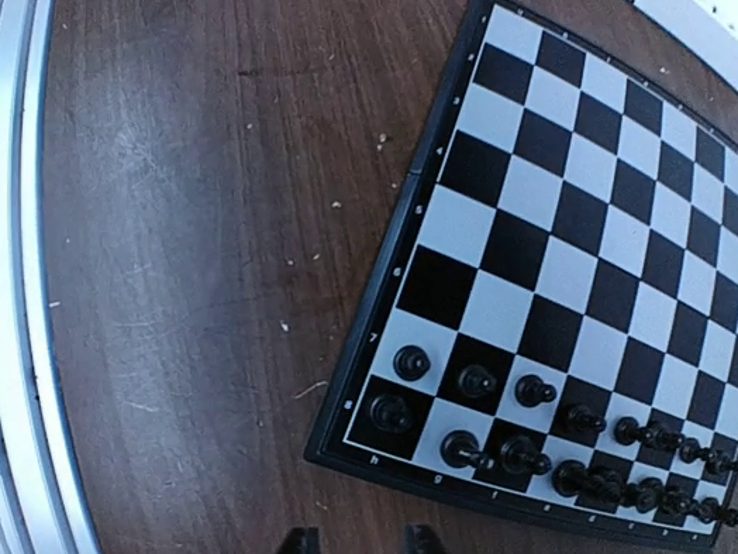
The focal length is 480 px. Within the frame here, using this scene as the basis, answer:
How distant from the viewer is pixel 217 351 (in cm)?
21.4

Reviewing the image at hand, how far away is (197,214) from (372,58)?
128 millimetres

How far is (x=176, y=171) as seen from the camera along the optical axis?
8.78 inches

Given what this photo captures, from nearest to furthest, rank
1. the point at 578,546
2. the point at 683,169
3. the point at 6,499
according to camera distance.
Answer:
the point at 6,499 < the point at 578,546 < the point at 683,169

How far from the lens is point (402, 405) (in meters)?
0.206

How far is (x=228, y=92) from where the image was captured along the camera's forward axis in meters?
0.233

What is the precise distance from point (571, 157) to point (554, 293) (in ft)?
0.252

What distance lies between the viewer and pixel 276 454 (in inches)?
8.32

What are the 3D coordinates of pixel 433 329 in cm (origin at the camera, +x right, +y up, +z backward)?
(2.9, -2.3, -21.4)

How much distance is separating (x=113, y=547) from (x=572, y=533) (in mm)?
238

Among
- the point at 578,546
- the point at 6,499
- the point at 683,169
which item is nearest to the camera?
the point at 6,499

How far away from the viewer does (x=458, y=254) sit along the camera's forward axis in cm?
22.1

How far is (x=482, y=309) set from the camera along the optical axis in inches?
8.63

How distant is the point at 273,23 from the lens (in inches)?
9.55

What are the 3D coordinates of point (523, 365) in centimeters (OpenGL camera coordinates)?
(7.4, -4.2, -21.8)

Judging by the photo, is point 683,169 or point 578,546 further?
point 683,169

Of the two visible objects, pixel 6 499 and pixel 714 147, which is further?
pixel 714 147

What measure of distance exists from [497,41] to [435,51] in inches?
1.44

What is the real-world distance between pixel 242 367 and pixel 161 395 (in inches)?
1.68

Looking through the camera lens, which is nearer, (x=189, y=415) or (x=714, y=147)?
(x=189, y=415)

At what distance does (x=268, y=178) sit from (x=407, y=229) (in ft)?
0.240

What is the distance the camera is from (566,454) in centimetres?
21.5

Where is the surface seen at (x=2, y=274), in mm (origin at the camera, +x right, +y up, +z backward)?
(-193, 3, -200)
